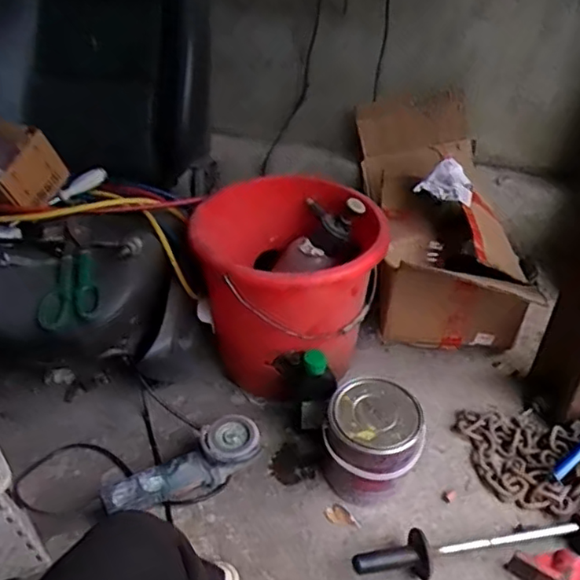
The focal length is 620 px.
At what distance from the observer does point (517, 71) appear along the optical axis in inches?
59.85

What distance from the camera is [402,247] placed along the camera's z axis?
1343mm

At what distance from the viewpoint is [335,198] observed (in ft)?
4.514

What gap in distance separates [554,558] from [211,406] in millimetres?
714

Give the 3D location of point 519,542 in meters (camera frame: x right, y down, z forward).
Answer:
(0.390, 0.431, 1.053)

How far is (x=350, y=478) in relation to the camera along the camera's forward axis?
1132mm

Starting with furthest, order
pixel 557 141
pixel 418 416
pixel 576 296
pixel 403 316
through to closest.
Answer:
pixel 557 141
pixel 403 316
pixel 576 296
pixel 418 416

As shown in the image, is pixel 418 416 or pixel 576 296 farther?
pixel 576 296

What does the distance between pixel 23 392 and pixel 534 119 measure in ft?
4.617

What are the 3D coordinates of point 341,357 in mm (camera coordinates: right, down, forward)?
(117, 155, 1408)

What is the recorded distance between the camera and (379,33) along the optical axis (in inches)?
55.63

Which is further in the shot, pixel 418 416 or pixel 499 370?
pixel 499 370

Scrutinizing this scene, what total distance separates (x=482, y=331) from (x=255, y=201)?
1.961 ft

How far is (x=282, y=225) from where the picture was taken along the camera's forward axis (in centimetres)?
143.0

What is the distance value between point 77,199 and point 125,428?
490mm

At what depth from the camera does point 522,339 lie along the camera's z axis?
1.525 metres

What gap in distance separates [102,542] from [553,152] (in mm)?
1564

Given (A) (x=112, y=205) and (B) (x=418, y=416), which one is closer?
(B) (x=418, y=416)

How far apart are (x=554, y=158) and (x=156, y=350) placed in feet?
3.943

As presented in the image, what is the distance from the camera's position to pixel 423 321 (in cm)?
141.3

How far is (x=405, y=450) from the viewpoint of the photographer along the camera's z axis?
1.035m

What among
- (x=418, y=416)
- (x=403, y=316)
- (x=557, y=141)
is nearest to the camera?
(x=418, y=416)

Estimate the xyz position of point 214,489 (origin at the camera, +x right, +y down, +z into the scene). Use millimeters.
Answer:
(-139, 365, 1132)
